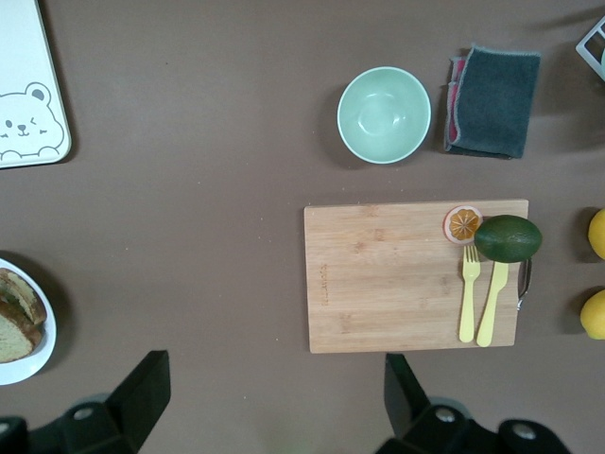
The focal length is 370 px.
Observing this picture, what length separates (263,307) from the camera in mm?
588

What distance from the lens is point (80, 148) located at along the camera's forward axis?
21.04 inches

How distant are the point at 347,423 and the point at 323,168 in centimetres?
44.1

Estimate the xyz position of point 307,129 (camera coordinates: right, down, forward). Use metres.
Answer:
(0.004, -0.142, 0.524)

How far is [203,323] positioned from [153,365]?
48.6cm

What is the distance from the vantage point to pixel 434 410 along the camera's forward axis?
10.7cm

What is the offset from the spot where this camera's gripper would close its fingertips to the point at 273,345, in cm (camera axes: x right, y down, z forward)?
(-4.0, 13.3, 43.9)

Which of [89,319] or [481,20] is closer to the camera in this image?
[481,20]

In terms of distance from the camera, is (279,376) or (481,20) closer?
(481,20)

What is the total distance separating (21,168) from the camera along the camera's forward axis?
21.37 inches

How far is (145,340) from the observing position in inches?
23.78

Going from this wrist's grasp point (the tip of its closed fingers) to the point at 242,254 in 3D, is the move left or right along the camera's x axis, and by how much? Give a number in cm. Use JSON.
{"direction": "left", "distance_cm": 8.6}

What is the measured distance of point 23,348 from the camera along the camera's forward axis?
553 mm

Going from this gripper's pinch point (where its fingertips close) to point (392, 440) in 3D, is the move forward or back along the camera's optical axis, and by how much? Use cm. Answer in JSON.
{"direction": "back", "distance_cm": 7.6}

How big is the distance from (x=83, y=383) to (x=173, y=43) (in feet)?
1.88

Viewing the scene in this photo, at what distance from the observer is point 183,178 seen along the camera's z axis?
543mm

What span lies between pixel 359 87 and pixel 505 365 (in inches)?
19.88

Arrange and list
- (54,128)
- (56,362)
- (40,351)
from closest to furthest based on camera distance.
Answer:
1. (54,128)
2. (40,351)
3. (56,362)

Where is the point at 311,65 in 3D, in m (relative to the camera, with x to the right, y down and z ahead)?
(0.009, -0.225, 0.505)

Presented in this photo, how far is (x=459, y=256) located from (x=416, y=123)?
211 millimetres

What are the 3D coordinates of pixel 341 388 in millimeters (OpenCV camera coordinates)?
(63, 271, 619)

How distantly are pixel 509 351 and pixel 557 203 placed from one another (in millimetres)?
249

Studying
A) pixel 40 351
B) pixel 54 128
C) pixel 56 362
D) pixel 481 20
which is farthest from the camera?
pixel 56 362

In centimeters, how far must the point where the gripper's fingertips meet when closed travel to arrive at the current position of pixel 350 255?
39.6

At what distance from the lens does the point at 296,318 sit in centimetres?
59.1

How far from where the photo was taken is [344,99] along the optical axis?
47.4cm
